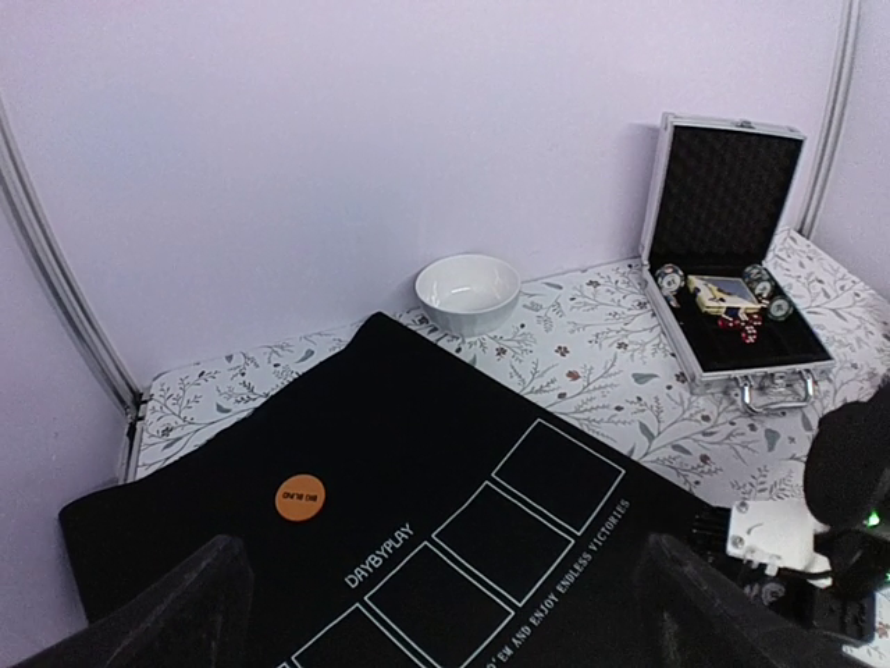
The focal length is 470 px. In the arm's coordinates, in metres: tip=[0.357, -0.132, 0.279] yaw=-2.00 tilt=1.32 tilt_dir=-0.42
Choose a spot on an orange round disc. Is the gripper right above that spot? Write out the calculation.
Orange round disc: pixel (301, 493)
Going straight down, the gripper lands: below the image
Gap right in the image ≈ -0.144 m
Gap up in the image ≈ 0.177 m
Image right, in the arm's axes = (cos(yaw), sin(yaw)) = (cos(-2.00), sin(-2.00)) = (-0.416, -0.909)
Image up, in the arm's axes = (-sin(yaw), cos(yaw)) = (0.909, -0.416)
Move = gap right × image right + gap up × image up = -0.144 × (-0.416, -0.909) + 0.177 × (0.909, -0.416) = (0.221, 0.057) m
Target = tip + move = (0.357, -0.132) + (0.221, 0.057) = (0.578, -0.075) m
Length of the move = √(0.221² + 0.057²) = 0.228 m
Lined up (within 0.02 m)? 0.228 ≥ 0.02, so no
